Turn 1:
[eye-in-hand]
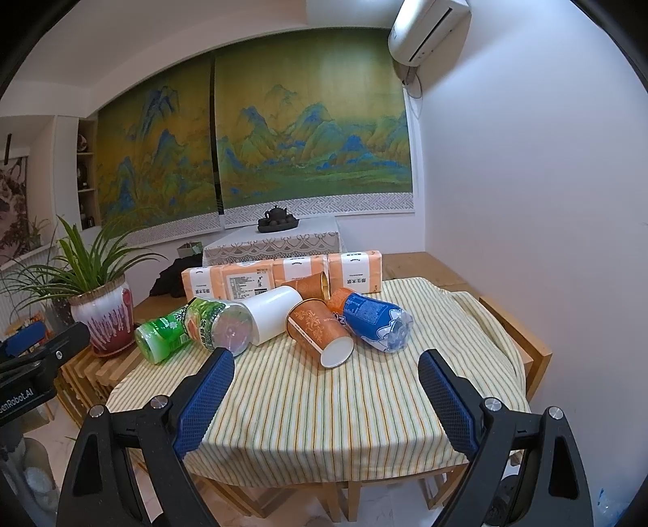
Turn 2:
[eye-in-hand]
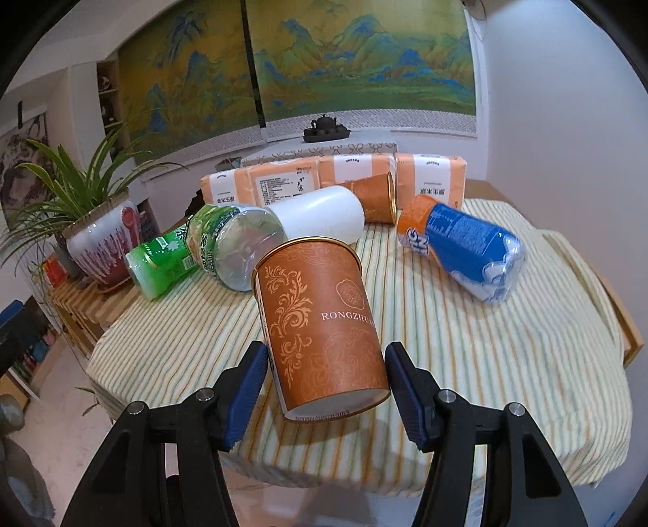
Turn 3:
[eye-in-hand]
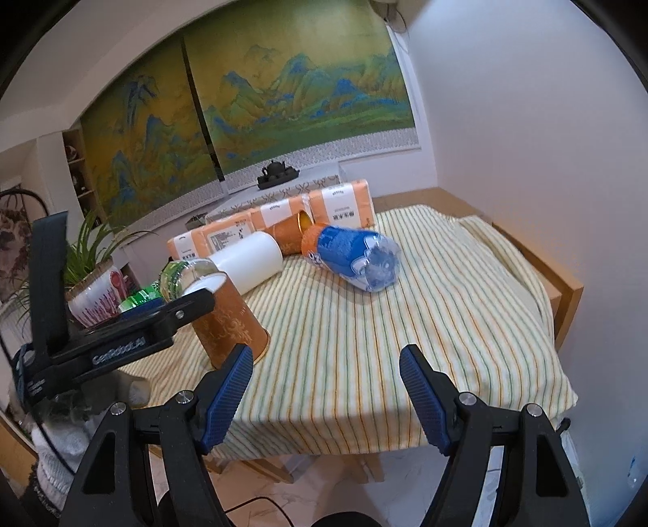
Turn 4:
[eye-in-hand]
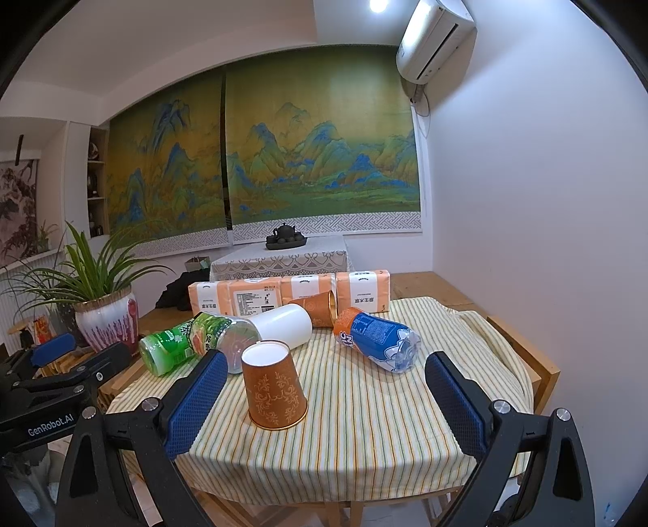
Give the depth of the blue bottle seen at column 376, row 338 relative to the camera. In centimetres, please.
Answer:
~32.2 cm.
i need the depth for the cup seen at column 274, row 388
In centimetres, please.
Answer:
~23.2 cm.
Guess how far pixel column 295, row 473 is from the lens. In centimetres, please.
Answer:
~18.8 cm.
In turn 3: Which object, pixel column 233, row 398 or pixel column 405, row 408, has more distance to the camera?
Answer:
Pixel column 405, row 408.
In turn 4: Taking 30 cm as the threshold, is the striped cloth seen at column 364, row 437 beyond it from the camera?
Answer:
No.
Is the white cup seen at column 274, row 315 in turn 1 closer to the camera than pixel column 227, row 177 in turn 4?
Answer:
Yes.
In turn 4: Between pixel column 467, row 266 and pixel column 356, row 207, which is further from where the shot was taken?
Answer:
Pixel column 356, row 207.
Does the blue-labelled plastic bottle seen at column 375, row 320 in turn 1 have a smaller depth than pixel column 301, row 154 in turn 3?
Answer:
Yes.
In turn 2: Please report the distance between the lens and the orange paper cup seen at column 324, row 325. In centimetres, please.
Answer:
~10.8 cm.
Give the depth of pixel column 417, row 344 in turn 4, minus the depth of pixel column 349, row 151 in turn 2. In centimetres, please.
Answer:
-61.1 cm.
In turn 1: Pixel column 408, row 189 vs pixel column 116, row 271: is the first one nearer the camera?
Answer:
No.
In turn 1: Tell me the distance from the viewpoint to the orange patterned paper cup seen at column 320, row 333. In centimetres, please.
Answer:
~31.0 cm.
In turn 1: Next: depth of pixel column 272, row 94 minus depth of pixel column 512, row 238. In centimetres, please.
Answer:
~64.1 cm.
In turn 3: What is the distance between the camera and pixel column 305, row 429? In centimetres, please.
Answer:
~17.8 cm.
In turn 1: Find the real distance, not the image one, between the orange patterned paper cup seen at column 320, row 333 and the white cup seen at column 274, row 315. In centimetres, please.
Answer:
~9.5 cm.
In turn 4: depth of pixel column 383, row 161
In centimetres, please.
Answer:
~167.8 cm.
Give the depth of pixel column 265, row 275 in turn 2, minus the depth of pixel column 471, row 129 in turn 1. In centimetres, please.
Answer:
-80.2 cm.
